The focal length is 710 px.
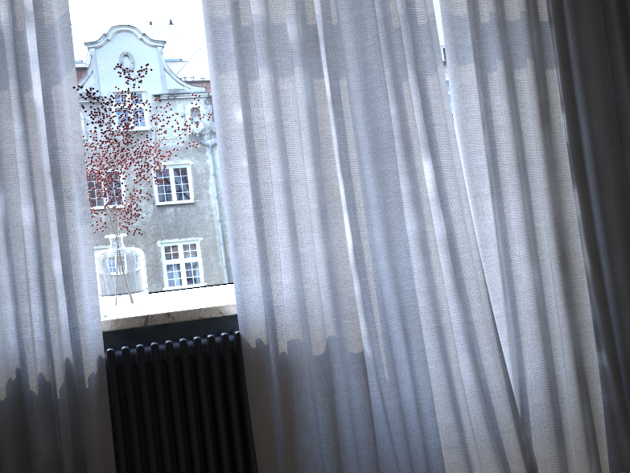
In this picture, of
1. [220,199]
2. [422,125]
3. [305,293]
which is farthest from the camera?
[220,199]

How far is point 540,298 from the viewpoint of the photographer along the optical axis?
2.65 meters

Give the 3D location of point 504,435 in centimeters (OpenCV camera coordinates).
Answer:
(67, 71, 249)

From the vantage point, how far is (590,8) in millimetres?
2799

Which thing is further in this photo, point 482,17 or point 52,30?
point 482,17

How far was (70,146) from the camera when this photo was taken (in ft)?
7.50

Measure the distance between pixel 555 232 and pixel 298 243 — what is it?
40.3 inches

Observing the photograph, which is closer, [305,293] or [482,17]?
[305,293]

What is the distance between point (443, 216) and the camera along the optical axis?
8.32 ft

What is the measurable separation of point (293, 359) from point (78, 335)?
0.69 meters

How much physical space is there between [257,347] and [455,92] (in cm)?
119

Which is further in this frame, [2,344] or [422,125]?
[422,125]

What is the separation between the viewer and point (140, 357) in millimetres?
2314

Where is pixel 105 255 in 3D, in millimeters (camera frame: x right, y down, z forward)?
(-713, 65, 2448)

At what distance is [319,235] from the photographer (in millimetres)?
2482

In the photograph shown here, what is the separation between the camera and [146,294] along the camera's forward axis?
8.21 ft

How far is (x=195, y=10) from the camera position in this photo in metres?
2.84

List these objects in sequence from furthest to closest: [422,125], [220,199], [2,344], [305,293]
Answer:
[220,199] > [422,125] > [305,293] > [2,344]

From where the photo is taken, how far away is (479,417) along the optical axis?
100 inches

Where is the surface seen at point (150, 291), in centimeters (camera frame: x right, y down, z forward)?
(-62, 21, 270)

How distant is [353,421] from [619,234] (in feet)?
4.18

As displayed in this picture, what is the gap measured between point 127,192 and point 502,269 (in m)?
1.43

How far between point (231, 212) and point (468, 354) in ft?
3.24
